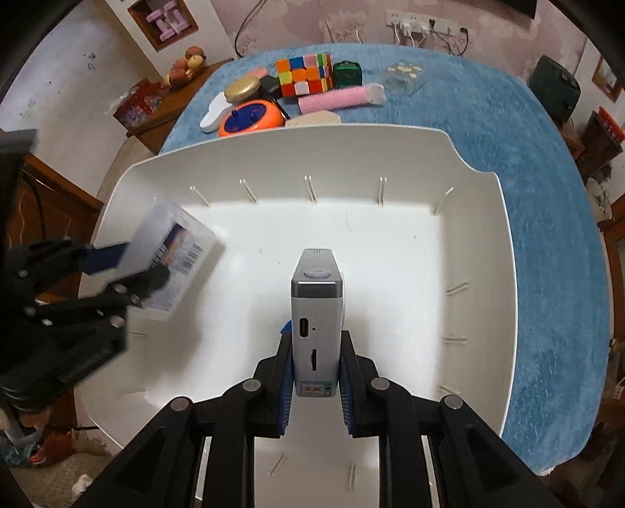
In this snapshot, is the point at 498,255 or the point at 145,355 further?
the point at 145,355

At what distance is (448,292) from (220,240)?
0.21m

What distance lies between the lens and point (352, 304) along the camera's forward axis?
18.3cm

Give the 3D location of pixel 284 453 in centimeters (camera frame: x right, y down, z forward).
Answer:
(-2.7, 14.8, 16.0)

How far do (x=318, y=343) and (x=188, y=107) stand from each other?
1.523ft

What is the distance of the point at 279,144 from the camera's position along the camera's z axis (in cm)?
14.7

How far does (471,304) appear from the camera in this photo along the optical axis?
0.431 feet

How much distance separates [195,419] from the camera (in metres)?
0.06

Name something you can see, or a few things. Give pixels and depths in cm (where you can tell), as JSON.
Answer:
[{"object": "bin", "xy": [484, 274], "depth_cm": 11.7}, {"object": "blue cloth", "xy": [547, 156]}]

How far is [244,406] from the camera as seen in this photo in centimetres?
6.7

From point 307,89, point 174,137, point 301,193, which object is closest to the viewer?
point 301,193

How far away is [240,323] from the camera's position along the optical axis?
0.641ft

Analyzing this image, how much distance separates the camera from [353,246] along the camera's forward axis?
194 millimetres

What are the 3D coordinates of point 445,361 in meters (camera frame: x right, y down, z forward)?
(0.097, 0.064, 0.154)

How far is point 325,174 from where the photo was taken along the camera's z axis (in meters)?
0.17

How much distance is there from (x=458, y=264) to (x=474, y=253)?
0.086ft

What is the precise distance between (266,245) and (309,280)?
0.428 ft

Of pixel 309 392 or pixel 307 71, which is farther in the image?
pixel 307 71
